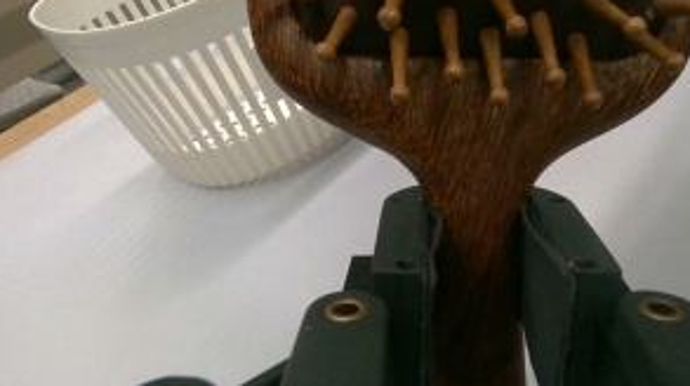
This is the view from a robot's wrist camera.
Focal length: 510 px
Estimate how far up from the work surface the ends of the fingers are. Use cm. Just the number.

8.6

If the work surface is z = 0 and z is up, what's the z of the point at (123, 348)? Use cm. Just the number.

0.0

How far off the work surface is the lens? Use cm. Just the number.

17.4

